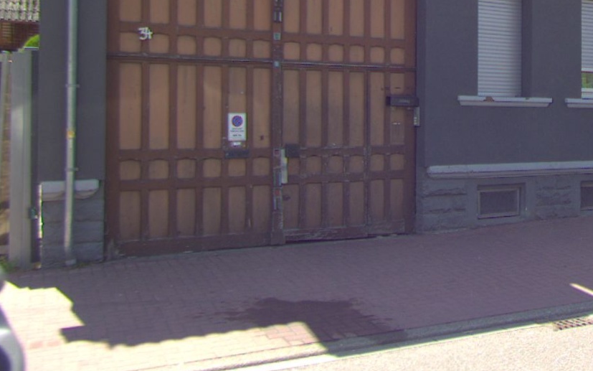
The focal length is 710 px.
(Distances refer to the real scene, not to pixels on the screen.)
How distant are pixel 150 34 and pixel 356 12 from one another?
238 centimetres

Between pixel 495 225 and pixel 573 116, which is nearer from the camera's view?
pixel 495 225

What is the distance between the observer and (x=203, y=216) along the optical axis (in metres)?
8.21

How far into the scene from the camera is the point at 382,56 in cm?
874

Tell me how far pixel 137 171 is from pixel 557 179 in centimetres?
550

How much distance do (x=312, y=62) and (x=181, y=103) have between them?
1.55 m

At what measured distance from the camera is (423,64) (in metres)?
8.61

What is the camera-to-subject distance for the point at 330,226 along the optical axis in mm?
8695

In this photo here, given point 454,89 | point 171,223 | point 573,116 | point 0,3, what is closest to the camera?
point 171,223

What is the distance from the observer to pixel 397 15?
28.9ft

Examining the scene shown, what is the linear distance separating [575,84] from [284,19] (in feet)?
14.0

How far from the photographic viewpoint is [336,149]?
8673 mm

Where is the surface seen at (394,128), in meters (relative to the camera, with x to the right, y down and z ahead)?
(1.23, -0.68, 8.90)

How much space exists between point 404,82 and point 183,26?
273 cm

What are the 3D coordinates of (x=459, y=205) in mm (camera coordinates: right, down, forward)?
(2104, 270, 9026)

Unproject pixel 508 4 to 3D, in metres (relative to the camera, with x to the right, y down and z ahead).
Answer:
(2.88, -2.38, 9.27)

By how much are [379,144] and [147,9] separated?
10.1 feet

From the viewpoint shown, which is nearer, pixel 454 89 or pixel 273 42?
pixel 273 42

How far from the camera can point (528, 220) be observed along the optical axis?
904 cm

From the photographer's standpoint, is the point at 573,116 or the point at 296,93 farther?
the point at 573,116

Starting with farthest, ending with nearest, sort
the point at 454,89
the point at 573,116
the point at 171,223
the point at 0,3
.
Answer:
the point at 0,3 > the point at 573,116 > the point at 454,89 > the point at 171,223

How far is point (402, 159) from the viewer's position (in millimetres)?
8962

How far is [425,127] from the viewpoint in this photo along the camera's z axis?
873 centimetres
